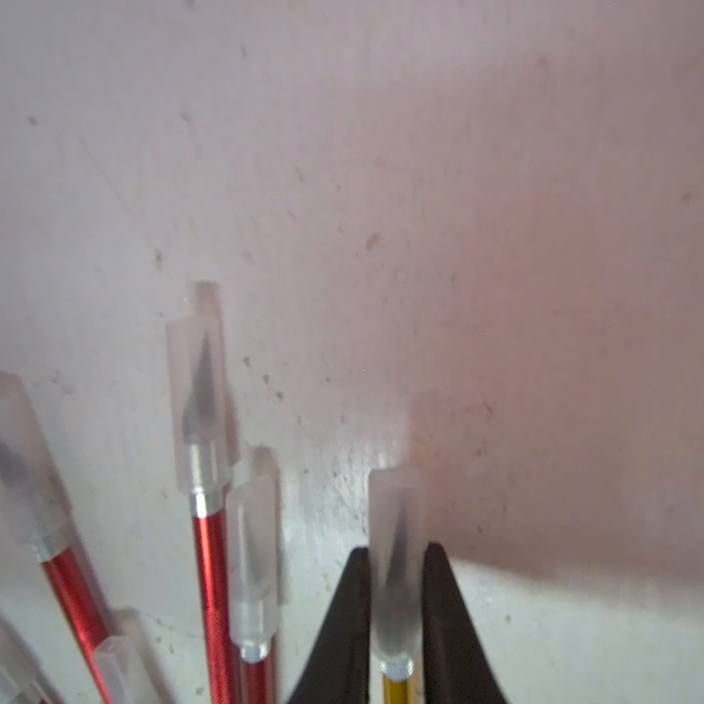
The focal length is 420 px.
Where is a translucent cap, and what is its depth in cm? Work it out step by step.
Position in the image: (254, 612)
Edge pixels: (227, 569), (276, 568)
Size in pixels = sqrt((276 - 227)^2 + (569 - 568)^2) = 49 px
Actual size ≈ 1.3 cm
Distance = focal length * actual size / size in pixels = 420 * 1.3 / 49 = 11.1 cm
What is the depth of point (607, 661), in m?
0.100
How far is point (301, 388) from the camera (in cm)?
10.4
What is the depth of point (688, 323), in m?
0.081
